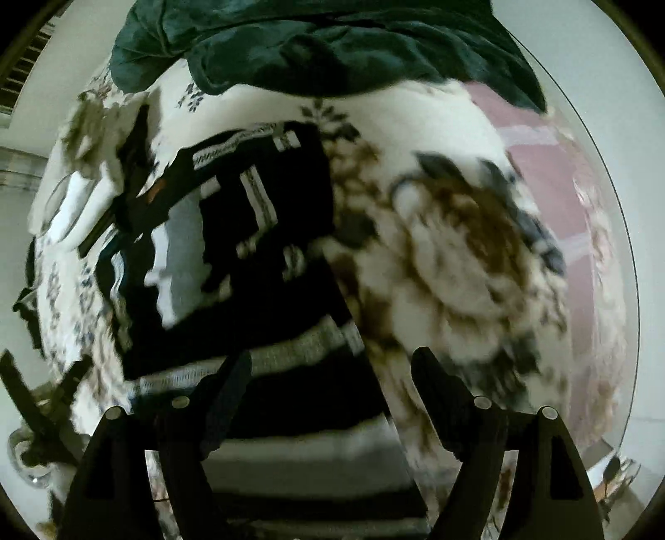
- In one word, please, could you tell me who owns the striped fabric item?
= Unknown
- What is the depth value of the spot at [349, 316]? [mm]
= 159
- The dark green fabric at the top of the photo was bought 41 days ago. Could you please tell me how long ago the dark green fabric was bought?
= 41 days ago
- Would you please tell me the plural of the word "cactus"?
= Cacti or cactuses
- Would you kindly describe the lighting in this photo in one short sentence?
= The lighting is rather dim, with dark shadows around parts of the scene.
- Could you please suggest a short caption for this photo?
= Fabrics on a floral bedspread
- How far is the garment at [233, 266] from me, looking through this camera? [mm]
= 169
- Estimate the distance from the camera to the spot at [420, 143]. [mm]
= 149
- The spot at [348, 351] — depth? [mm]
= 155
